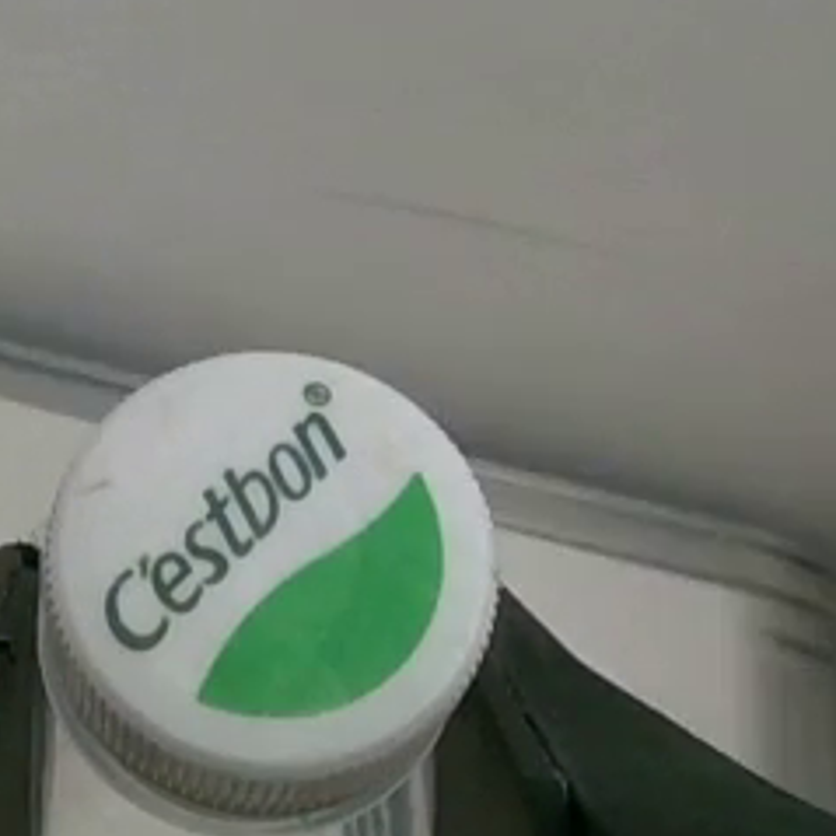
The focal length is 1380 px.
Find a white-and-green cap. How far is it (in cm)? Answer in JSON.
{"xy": [267, 585], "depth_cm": 10.2}
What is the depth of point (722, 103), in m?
0.616
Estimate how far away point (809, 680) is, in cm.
72.7
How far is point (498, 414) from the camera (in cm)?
80.0
